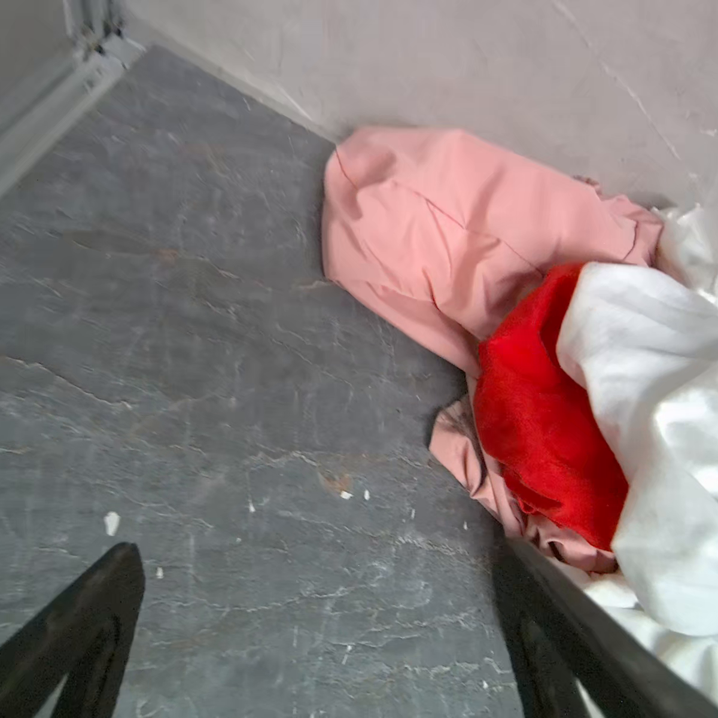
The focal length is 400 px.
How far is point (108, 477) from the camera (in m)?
0.211
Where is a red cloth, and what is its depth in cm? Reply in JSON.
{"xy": [543, 411], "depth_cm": 24.2}
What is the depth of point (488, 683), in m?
0.234
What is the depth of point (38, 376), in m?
0.218
